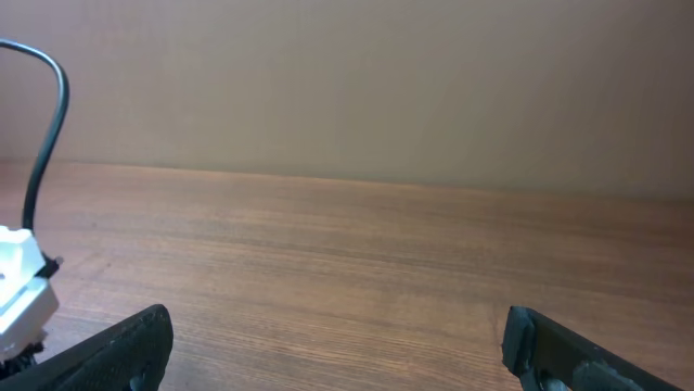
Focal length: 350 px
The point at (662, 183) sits 55 cm from the camera.
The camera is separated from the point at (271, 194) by 59 cm.
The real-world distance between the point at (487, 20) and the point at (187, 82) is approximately 51 cm.
